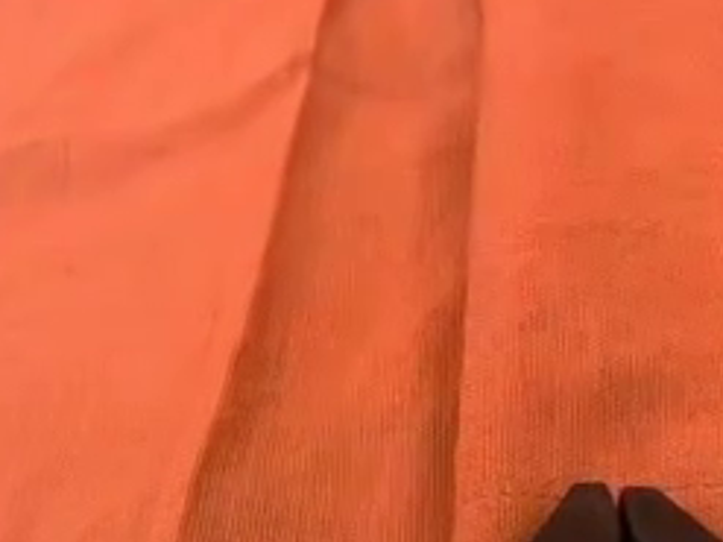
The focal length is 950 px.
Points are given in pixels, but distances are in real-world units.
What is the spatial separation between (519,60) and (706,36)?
29mm

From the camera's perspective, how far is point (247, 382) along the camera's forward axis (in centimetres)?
15.4

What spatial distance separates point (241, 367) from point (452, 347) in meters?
0.035

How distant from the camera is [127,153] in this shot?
194 mm

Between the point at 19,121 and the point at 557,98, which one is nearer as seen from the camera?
the point at 557,98

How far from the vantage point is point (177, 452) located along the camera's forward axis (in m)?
0.150

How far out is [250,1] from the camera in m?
0.204

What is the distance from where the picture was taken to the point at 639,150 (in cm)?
13.6

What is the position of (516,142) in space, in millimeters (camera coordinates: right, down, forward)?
(24, -19, 143)

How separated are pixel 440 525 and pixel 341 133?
0.256 ft

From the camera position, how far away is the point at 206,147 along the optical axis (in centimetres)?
18.7

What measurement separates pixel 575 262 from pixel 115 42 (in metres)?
0.125

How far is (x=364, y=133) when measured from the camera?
175mm

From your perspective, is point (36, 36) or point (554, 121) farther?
point (36, 36)

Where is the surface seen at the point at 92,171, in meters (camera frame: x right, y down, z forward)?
(-0.050, -0.018, 0.196)

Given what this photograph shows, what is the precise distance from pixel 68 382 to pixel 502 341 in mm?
82

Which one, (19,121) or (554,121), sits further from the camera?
(19,121)

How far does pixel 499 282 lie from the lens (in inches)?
5.14

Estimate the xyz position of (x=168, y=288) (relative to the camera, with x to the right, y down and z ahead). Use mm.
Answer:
(-32, 3, 172)

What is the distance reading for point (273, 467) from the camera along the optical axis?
0.144 m

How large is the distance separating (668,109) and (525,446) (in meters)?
0.057
